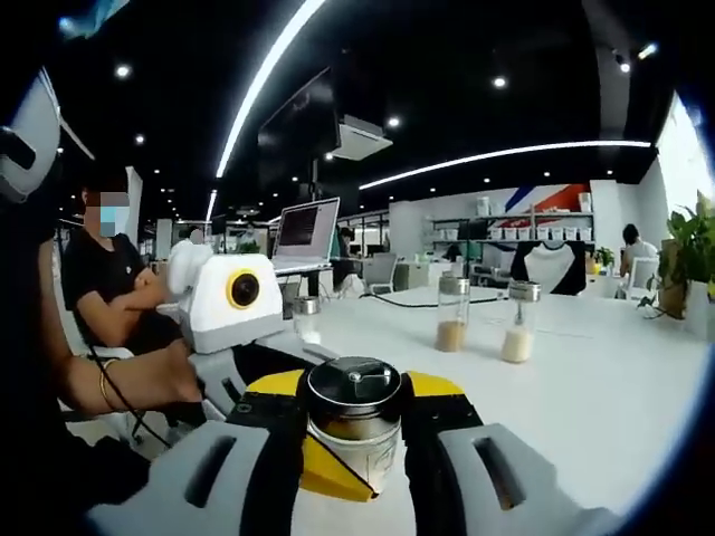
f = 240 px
Which has the larger depth value, the spot at pixel [409, 361] or the spot at pixel [228, 288]? Answer: spot at pixel [409, 361]
What is the true 3D distance from the spot at pixel [366, 120] to the spot at pixel [306, 238] in m? Number only. Answer: 2.99
Give me the depth of the spot at pixel [211, 154]. Measure in m. Number only. Answer: 3.46
Now determine: the spot at pixel [306, 238] or the spot at pixel [366, 120], which is farther from the camera? Answer: spot at pixel [366, 120]
distance from camera to the spot at pixel [501, 219] in m? Number only. Answer: 4.37
I'd like the distance from the camera to the spot at pixel [449, 201]. Measure in m. Number only. Answer: 5.32
what's the real distance the spot at pixel [211, 154] to the spot at pixel [501, 219]
Measure in m. Number only. Answer: 6.03
